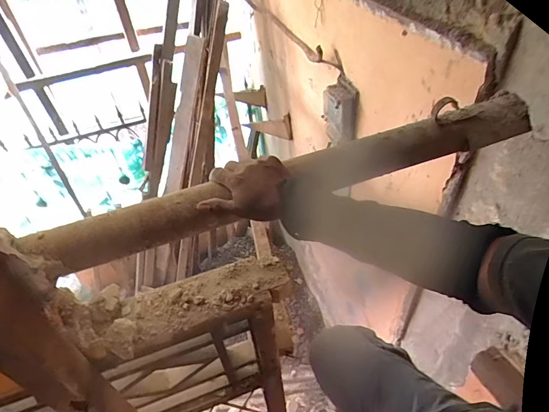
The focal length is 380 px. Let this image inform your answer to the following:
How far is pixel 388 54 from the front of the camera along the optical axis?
3.219 ft

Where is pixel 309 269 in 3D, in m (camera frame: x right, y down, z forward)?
(0.237, 0.436, 2.578)

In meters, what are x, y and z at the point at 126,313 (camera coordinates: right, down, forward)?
(-0.275, 0.200, 0.700)

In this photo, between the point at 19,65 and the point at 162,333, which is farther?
the point at 19,65

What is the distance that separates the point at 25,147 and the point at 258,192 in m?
2.179

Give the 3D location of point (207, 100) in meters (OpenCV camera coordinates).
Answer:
(-0.365, -0.578, 2.063)

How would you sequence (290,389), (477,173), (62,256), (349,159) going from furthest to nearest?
(290,389)
(477,173)
(349,159)
(62,256)

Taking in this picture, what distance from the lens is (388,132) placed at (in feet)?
2.084

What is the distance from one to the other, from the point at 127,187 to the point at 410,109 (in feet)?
6.791

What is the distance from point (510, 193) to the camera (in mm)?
859

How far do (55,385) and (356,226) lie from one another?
0.478m

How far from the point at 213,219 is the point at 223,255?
93.00 inches

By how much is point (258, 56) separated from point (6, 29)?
132.8 cm

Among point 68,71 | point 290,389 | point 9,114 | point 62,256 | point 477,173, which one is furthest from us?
point 290,389

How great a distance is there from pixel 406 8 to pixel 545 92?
1.330 ft

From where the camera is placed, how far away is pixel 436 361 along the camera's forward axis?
1403mm

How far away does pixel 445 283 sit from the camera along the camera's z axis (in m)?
0.474

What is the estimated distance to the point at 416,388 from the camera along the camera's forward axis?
636 mm

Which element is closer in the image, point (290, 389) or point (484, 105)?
point (484, 105)

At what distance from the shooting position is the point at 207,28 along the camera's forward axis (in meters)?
1.861

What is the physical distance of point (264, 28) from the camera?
6.150 feet

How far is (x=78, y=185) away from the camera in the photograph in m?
2.390

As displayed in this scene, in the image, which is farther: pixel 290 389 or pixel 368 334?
pixel 290 389
